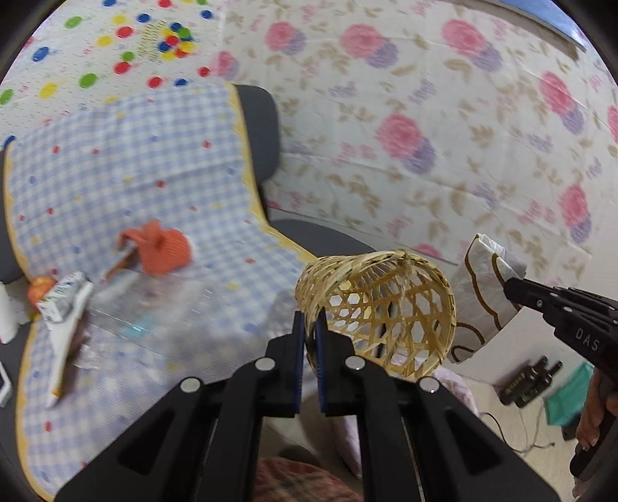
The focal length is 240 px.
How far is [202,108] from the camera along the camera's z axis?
39.8cm

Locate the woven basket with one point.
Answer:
[379,309]

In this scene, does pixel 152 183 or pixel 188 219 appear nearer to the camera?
pixel 152 183

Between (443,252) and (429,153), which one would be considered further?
(443,252)

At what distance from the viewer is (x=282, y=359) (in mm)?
81

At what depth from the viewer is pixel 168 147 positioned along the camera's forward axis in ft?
1.227

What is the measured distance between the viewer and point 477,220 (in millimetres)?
455

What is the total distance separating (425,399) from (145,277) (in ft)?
1.225

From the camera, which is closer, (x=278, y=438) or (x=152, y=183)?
(x=152, y=183)

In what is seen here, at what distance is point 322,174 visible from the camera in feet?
2.027

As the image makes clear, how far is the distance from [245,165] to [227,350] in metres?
0.406

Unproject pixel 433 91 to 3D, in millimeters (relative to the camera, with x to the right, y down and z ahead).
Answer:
(279, -376, 373)

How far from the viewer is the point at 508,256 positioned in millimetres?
146

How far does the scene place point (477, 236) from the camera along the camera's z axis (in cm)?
16.1

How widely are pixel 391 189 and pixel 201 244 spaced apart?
45.3cm

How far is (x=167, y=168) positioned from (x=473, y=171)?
64.8cm

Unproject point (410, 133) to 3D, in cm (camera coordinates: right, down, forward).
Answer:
(23.4, -29.1, 45.2)

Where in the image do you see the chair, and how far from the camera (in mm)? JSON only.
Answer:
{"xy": [254, 115], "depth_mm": 472}

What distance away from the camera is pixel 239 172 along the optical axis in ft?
1.601
